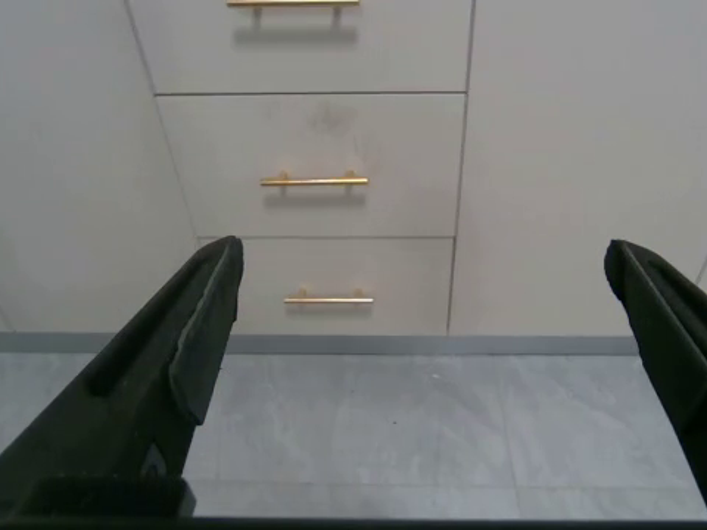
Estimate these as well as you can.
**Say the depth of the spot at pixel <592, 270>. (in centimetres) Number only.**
83.6

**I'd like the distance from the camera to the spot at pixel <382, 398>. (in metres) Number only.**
0.939

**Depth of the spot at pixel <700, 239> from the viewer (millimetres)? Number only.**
775

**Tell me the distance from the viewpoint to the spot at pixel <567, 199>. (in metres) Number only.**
0.744

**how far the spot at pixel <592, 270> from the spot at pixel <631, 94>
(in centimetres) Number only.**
32.2

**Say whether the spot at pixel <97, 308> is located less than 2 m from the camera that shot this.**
yes

